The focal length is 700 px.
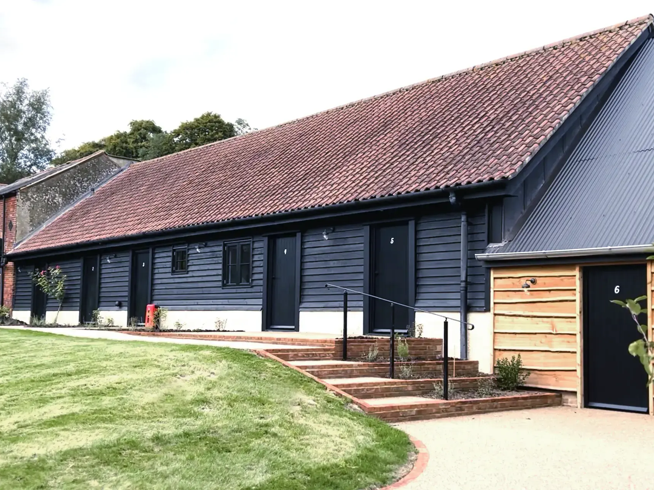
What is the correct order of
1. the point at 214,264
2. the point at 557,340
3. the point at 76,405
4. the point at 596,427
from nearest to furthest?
the point at 76,405 → the point at 596,427 → the point at 557,340 → the point at 214,264

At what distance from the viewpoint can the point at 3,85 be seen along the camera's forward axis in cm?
4702

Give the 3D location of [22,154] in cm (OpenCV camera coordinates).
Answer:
(-2079, -616, 4757)

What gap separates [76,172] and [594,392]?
21.2m

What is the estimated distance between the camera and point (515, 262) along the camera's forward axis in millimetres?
10755

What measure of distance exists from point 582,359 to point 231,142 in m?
14.9

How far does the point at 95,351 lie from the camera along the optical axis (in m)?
10.0

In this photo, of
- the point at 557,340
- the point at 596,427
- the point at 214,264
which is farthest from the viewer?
the point at 214,264

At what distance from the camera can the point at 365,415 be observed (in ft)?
26.2

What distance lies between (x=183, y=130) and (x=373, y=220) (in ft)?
97.8

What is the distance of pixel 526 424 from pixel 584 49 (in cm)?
902

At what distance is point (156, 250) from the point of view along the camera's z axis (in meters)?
18.5

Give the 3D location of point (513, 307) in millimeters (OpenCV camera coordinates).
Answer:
(2842, 950, 10809)

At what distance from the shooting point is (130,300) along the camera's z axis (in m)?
19.1

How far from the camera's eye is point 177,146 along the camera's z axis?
40719mm

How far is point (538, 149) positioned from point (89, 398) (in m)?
7.80

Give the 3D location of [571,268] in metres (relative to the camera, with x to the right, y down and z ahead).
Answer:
(3.52, 0.33, 10.24)

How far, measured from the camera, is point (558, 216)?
11.1 metres

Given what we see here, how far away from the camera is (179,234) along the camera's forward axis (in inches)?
678

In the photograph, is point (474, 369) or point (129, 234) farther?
point (129, 234)

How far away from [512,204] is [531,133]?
4.55 ft

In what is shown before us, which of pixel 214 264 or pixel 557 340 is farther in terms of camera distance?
pixel 214 264

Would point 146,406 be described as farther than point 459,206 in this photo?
No
